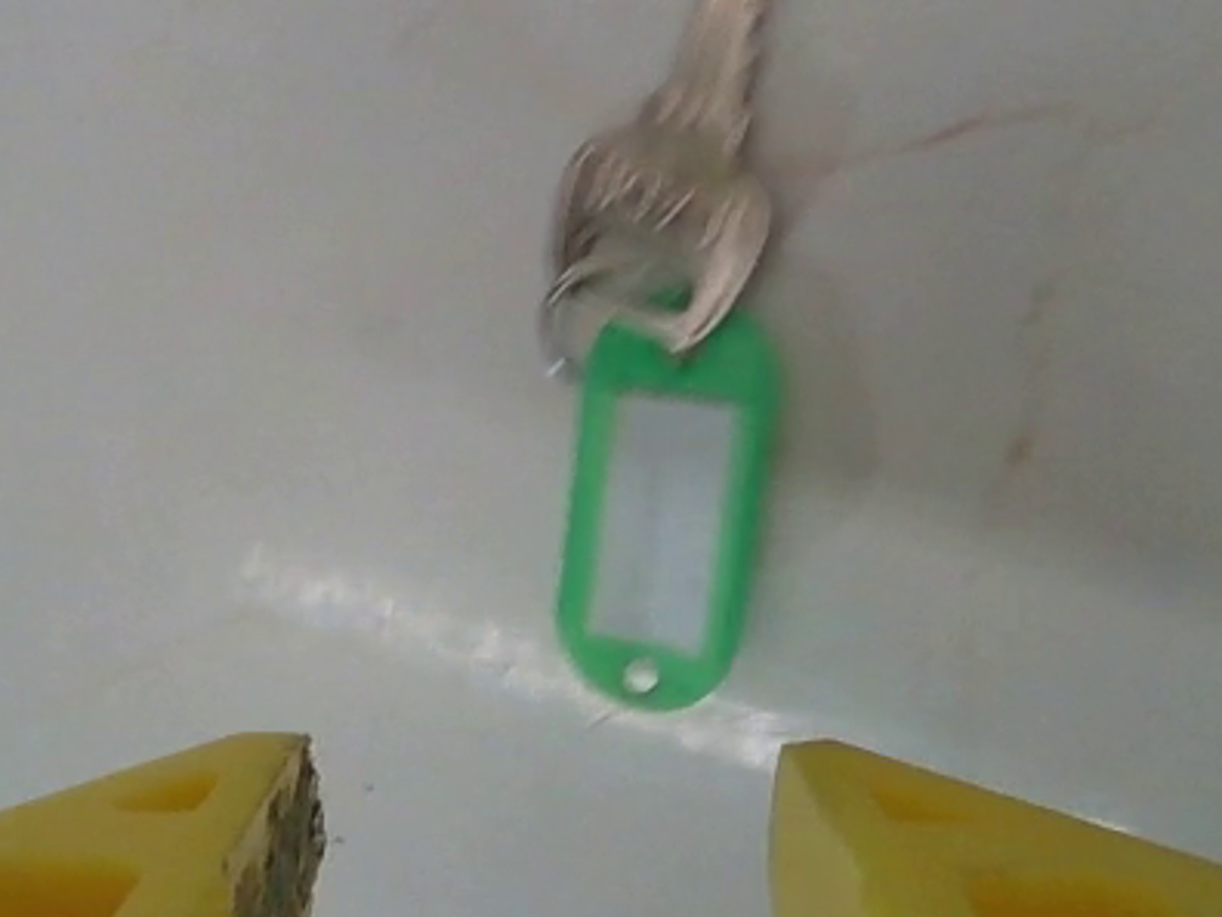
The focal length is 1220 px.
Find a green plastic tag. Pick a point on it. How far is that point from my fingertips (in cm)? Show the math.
Where the fingertips would meet: pixel (545, 795), depth ≈ 9.4 cm
Green plastic tag: pixel (658, 510), depth ≈ 14.2 cm
Forward = object depth - fingertip depth = 14.2 - 9.4 = 4.8 cm
Right of the fingertips ≈ 1.4 cm
Down from the fingertips ≈ -1.6 cm
Total distance = √(forward² + right² + down²) = √(4.8² + 1.4² + (-1.6)²) = 5.2 cm
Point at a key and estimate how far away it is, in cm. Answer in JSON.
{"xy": [705, 131], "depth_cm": 13.6}
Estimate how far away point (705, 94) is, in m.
0.136
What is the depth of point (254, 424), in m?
0.163
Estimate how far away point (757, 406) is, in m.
0.137
